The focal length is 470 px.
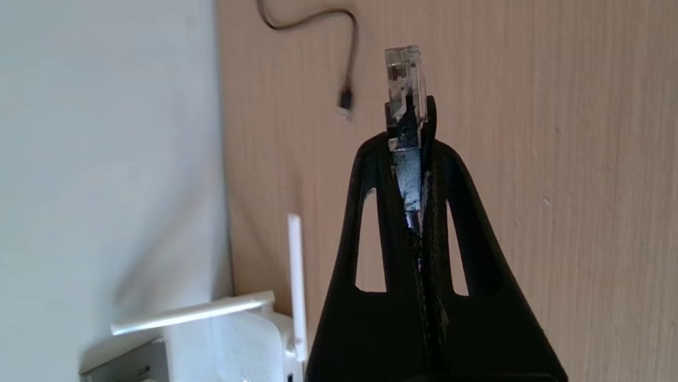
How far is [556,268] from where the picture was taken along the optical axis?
1.294ft

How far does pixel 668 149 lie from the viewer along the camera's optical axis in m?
0.33

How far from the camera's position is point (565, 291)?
0.39 metres

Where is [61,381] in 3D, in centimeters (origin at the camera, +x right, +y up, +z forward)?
(-28.1, -19.4, 50.4)

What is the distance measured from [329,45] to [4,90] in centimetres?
31.3

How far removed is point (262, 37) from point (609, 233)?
0.44 m

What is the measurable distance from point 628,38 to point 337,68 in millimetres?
284

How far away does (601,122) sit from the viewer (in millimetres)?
358

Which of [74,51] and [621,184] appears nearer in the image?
[621,184]

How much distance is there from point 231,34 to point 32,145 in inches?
10.51

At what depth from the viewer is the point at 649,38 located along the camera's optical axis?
12.97 inches

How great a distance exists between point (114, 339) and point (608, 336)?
0.50m

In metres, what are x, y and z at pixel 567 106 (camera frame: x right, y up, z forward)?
(0.187, 0.069, 0.372)

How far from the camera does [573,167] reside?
14.78 inches

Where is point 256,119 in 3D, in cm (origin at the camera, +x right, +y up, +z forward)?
(-10.4, 9.2, 60.9)

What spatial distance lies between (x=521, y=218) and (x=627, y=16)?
18.0cm

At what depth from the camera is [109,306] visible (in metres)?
0.53

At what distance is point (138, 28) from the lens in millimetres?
533

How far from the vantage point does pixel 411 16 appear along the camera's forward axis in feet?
1.48

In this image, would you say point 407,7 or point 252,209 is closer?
point 407,7

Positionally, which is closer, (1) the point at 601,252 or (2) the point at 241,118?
(1) the point at 601,252
